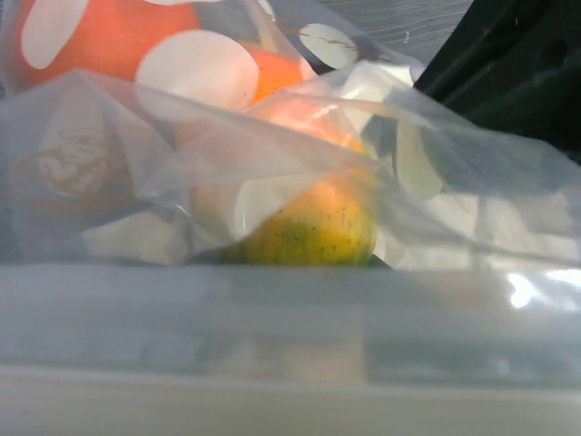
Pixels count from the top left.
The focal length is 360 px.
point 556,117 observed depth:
11.6 centimetres
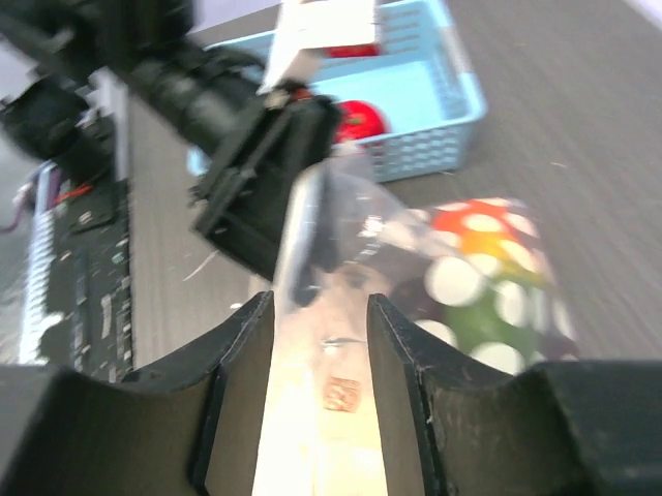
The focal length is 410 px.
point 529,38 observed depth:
53.4 centimetres
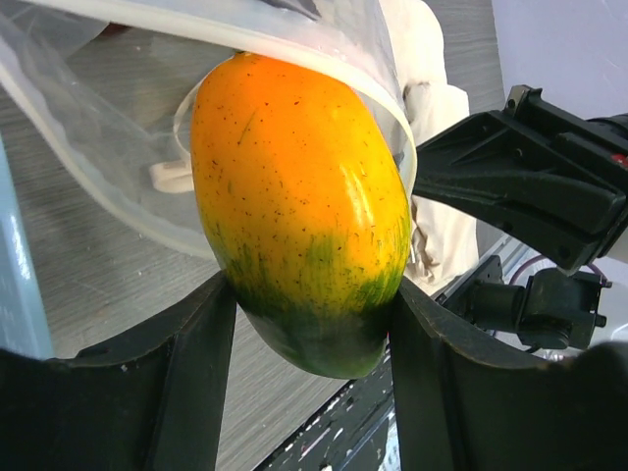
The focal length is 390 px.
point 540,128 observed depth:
22.6 centimetres
